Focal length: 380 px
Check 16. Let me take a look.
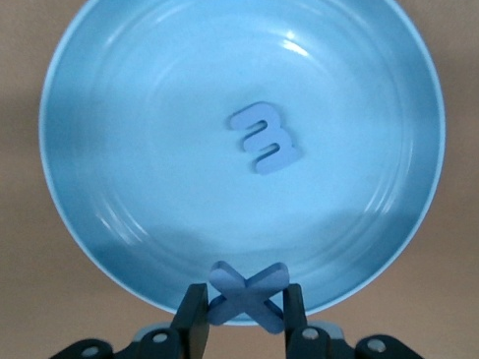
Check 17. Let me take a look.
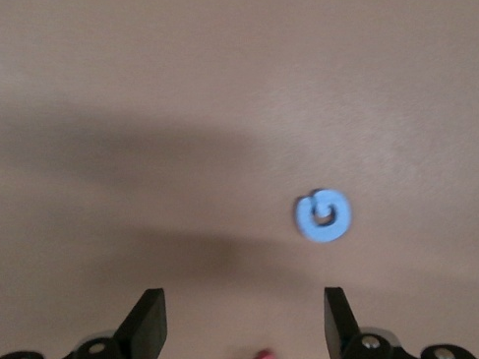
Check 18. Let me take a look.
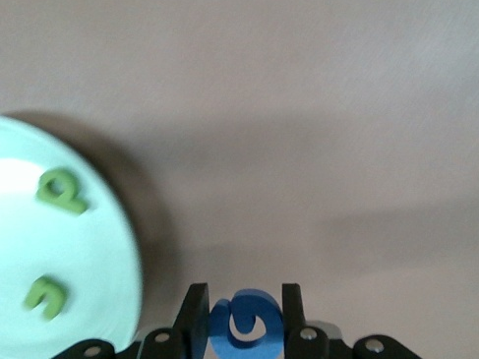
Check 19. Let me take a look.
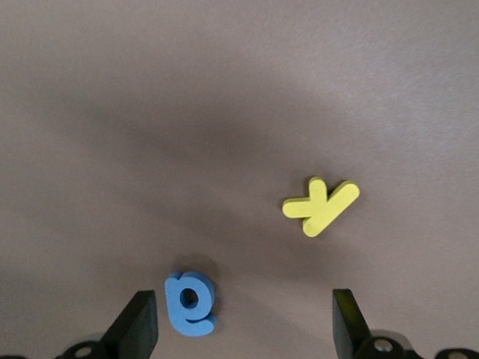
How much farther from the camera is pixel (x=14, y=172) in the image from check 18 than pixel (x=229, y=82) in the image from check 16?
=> 2.3 inches
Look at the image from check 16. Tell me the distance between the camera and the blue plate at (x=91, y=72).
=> 7.5 inches
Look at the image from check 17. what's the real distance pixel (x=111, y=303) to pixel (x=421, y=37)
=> 9.9 inches
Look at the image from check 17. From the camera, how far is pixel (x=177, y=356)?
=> 9.6 inches
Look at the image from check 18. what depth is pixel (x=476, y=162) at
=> 8.4 inches
